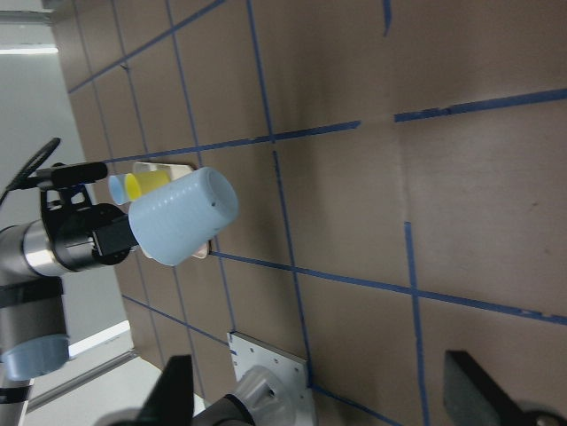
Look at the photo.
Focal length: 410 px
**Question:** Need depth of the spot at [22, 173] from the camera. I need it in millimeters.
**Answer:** Approximately 479 mm.

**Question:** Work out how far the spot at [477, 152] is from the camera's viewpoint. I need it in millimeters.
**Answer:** Approximately 461 mm.

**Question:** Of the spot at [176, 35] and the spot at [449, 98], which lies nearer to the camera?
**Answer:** The spot at [449, 98].

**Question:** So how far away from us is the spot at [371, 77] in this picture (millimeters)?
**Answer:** Approximately 530 mm.

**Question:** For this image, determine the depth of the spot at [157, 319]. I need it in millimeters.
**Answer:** Approximately 1322 mm.

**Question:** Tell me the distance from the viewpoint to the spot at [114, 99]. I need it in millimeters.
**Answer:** Approximately 1099 mm.

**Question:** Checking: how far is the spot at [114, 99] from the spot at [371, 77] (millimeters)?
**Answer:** Approximately 813 mm.

